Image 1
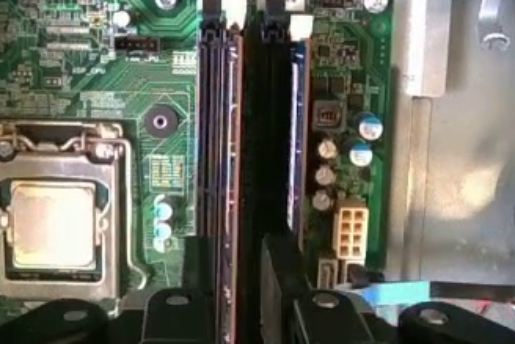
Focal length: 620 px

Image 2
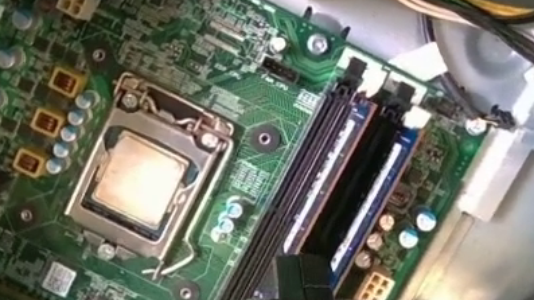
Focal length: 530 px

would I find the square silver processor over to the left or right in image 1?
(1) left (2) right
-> 1
